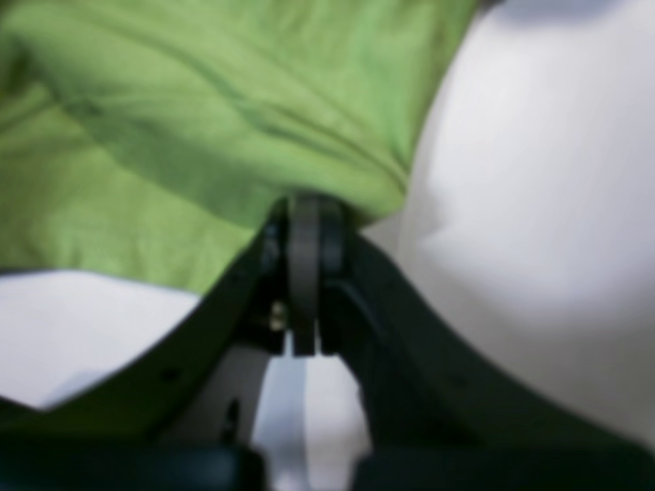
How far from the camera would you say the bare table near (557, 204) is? 14.6 cm
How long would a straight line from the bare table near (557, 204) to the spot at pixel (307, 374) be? 11.6 cm
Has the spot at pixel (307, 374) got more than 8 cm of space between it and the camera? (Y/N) Y
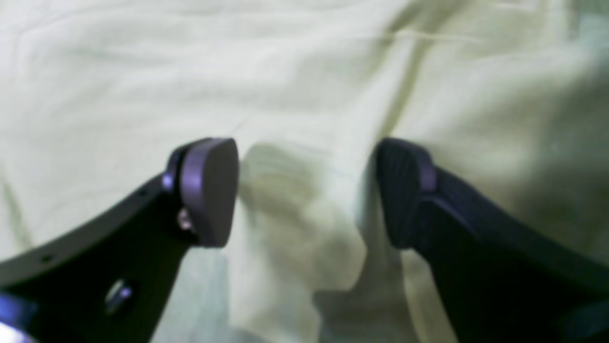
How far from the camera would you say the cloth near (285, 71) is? 13.4 cm
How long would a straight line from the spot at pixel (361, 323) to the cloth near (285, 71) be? 13.2 cm
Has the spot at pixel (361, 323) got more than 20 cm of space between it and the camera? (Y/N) N
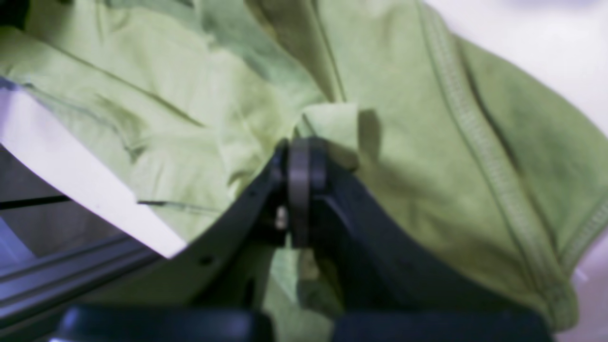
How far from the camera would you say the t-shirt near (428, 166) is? 12.0 cm
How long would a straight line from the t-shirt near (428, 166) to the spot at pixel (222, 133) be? 10.3 cm
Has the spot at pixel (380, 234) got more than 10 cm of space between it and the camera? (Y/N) N
